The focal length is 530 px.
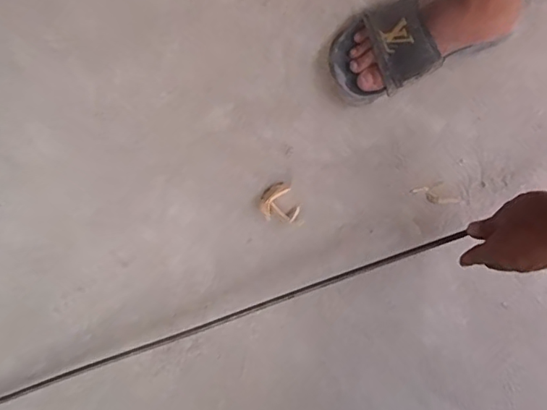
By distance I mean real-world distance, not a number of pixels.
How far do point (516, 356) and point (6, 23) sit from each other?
77.5 cm

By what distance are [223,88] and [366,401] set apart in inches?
17.77

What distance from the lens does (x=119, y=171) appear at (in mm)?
708

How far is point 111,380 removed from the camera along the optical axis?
0.651 m

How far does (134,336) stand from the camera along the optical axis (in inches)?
26.00

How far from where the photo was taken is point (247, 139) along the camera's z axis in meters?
0.714

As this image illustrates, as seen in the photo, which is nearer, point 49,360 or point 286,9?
point 49,360

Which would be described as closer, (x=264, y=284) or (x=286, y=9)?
(x=264, y=284)

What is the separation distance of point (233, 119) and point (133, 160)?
14.5 centimetres

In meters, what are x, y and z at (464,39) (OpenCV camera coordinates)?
(0.241, -0.209, 0.667)

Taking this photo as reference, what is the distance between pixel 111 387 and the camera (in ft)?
2.133

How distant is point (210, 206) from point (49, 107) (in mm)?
247

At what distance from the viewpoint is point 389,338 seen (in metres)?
0.677

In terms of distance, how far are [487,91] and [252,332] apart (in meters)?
0.455

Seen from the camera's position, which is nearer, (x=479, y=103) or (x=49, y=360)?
(x=49, y=360)

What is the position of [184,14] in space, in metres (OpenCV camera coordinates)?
(-0.126, -0.269, 0.746)

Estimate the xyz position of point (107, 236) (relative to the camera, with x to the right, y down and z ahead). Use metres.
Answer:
(-0.216, 0.041, 0.692)

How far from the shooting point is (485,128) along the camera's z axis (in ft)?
2.368

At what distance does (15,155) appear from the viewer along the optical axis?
0.688 m

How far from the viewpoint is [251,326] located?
665 millimetres

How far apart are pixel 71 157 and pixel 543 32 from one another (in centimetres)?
67.2
